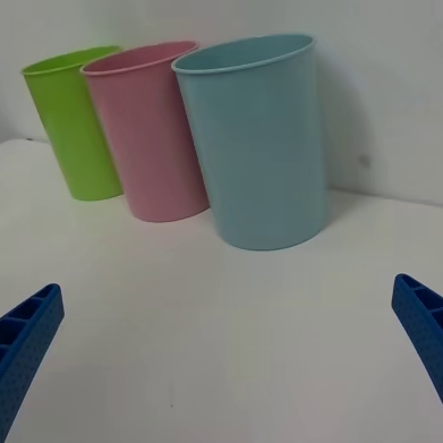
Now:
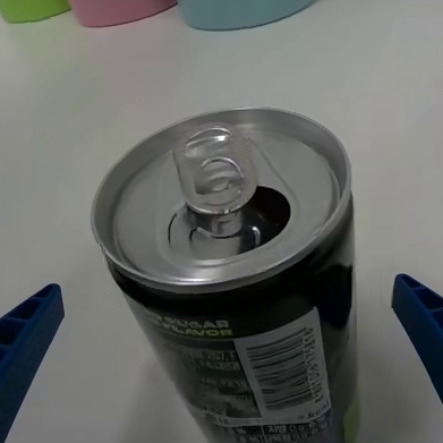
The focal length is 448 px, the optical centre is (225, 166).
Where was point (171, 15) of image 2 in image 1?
[204, 218]
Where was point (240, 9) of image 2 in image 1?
[261, 236]
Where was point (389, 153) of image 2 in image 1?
[356, 427]
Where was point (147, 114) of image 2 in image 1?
[178, 342]
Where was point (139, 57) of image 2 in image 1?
[177, 268]
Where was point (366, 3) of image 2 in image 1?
[364, 238]
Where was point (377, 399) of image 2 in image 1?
out of view
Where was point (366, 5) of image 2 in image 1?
[364, 240]
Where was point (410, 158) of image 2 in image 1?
[371, 436]
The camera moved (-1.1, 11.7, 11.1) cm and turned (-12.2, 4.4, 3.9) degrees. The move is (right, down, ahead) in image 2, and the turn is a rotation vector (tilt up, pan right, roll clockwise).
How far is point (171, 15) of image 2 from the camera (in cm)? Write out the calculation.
Match in image 1: (204, 218)
Lens distortion: small
Without the rotation = (204, 218) rotated by (12.2, -4.4, -3.9) degrees = (170, 125)
Parallax in y = 125 - 15 = 110 px
Pixels from centre = 125 - 166 = -41 px
Depth = (focal length * move down - pixels from centre * move ahead) / parallax = (448 * 11.7 - (-41) * 11.1) / 110 = (5241.6 - (-455.1)) / 110 = 5696.7 / 110 = 51.8 cm
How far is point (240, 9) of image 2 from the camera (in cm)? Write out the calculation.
Match in image 1: (261, 236)
Lens distortion: small
Without the rotation = (261, 236) rotated by (12.2, -4.4, -3.9) degrees = (228, 139)
Parallax in y = 139 - 9 = 130 px
Pixels from centre = 139 - 166 = -27 px
Depth = (focal length * move down - pixels from centre * move ahead) / parallax = (448 * 11.7 - (-27) * 11.1) / 130 = (5241.6 - (-299.7)) / 130 = 5541.3 / 130 = 42.6 cm
